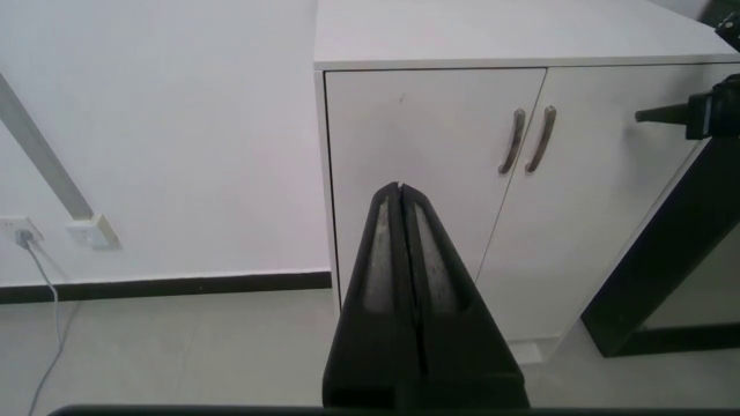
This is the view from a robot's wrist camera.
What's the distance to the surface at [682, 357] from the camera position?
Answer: That's 1089 mm.
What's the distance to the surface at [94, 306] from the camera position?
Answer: That's 1154 mm.
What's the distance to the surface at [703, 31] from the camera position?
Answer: That's 531 mm.
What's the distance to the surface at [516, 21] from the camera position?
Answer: That's 550 mm.
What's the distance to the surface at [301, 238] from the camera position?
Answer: That's 1072 mm.
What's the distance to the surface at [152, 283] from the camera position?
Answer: That's 1139 mm.
